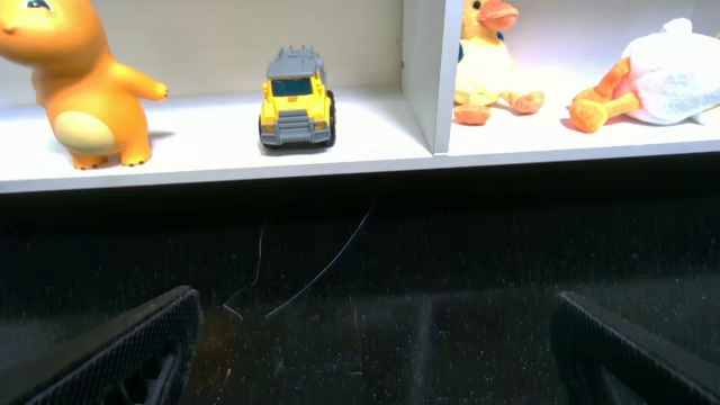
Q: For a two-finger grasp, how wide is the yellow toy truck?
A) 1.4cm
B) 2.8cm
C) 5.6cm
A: C) 5.6cm
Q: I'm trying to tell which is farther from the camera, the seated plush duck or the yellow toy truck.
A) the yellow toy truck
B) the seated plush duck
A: B) the seated plush duck
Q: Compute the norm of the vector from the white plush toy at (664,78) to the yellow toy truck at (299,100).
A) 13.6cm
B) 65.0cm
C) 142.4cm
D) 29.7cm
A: D) 29.7cm
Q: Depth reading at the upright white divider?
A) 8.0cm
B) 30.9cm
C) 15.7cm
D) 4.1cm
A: B) 30.9cm
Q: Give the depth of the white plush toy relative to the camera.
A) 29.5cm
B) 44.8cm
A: A) 29.5cm
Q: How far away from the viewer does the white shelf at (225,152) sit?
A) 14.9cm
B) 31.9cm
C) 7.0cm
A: B) 31.9cm
